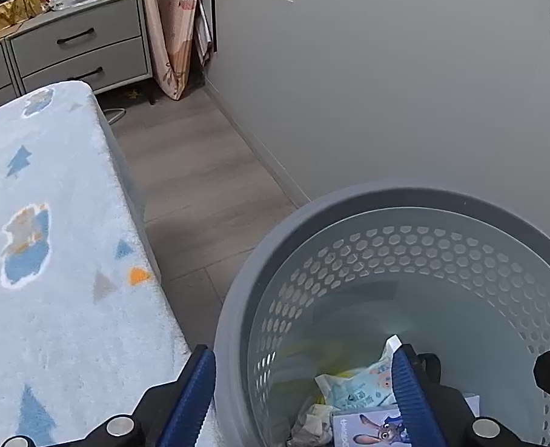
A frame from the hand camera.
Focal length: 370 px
- Which of pixel 233,346 or pixel 444,293 is the shorter distance from the camera?
- pixel 233,346
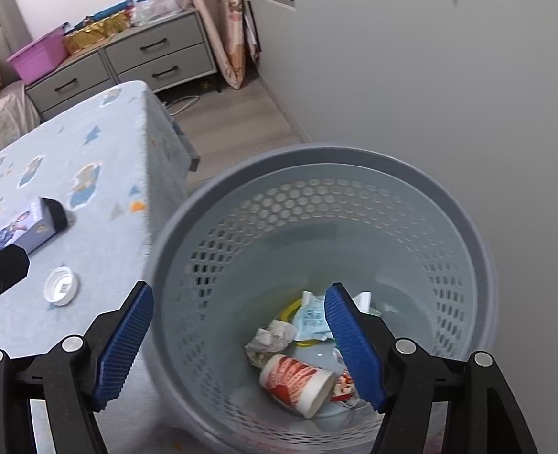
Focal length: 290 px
- Which of pixel 476,138 or pixel 363,15 is the shorter distance from the camera?
- pixel 476,138
